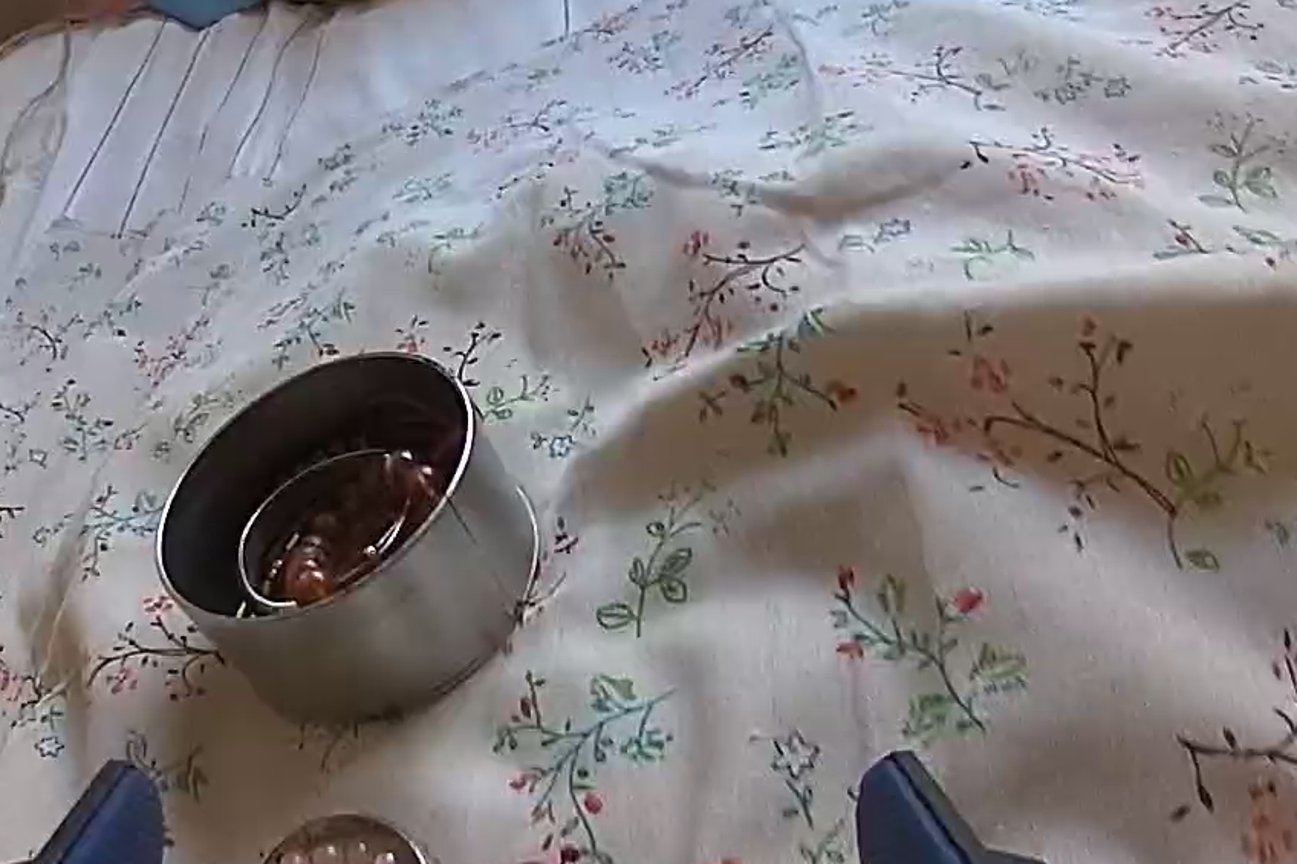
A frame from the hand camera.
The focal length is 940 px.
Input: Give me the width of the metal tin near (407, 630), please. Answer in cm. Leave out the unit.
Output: 8.7
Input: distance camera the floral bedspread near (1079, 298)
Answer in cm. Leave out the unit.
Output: 17.2
